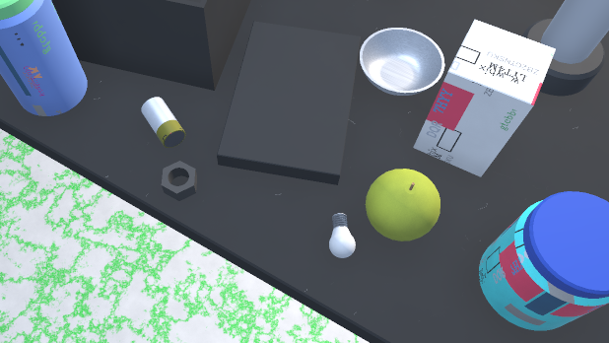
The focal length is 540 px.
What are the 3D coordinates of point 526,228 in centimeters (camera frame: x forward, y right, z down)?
(42.2, 16.9, 4.4)

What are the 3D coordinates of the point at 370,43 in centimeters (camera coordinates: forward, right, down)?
(60.7, 7.2, -14.1)

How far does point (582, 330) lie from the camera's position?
19.15 inches

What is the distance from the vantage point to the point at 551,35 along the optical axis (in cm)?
58.5

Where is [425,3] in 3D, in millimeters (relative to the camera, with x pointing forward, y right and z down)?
(676, 146, -205)

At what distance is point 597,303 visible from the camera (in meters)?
0.409

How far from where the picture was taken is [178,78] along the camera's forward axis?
1.926 ft

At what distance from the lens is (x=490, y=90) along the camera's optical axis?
0.461 metres

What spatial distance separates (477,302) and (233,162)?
0.264 meters

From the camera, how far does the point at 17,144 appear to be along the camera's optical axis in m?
1.610

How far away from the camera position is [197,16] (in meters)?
0.498

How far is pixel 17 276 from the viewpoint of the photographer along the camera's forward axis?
1.406 metres

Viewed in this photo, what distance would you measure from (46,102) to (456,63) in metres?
0.400

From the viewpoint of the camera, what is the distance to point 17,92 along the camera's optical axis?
1.718 feet
